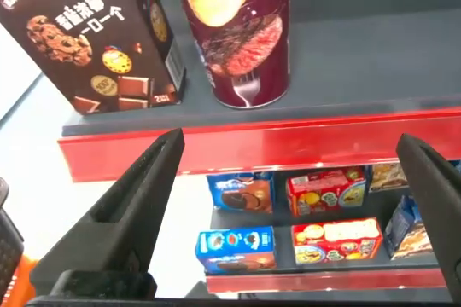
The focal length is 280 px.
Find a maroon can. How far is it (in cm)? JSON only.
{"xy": [238, 26], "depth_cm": 17.0}
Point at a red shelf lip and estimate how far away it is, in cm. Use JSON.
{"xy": [401, 278], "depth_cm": 51.7}
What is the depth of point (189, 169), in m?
0.230
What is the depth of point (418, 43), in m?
0.250
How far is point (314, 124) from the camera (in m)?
0.204
